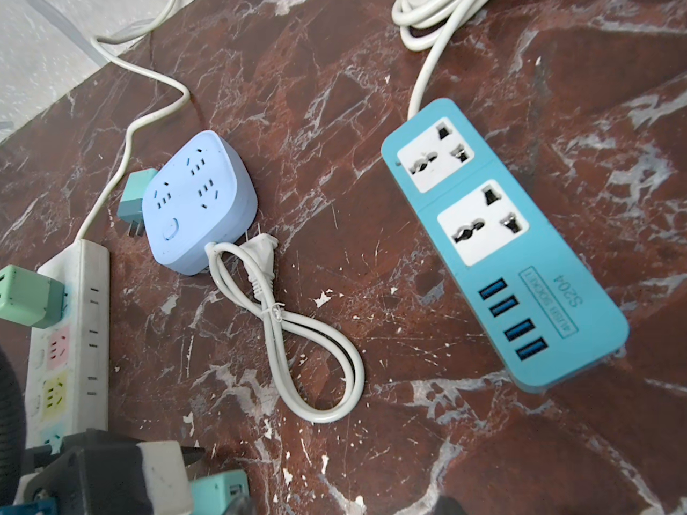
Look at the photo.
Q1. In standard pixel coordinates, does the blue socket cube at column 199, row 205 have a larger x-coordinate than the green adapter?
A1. Yes

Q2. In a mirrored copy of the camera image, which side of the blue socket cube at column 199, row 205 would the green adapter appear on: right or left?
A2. Right

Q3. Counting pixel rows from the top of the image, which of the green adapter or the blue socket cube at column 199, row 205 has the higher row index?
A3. The green adapter

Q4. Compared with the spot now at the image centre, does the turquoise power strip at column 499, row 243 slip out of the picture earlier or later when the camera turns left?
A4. Earlier

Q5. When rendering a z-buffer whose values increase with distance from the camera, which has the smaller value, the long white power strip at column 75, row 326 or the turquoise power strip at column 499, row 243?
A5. The turquoise power strip

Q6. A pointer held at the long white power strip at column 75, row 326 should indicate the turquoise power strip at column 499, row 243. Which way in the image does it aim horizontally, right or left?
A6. Right

